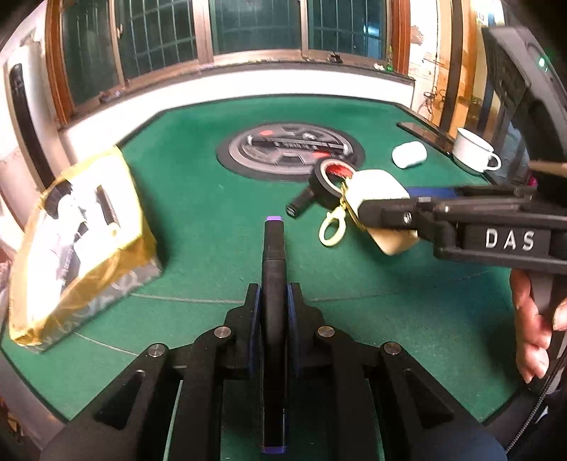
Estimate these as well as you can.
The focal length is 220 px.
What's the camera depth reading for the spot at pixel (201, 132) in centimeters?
38.6
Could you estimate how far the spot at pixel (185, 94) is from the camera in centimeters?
104.7
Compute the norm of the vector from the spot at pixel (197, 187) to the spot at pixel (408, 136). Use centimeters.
41.5
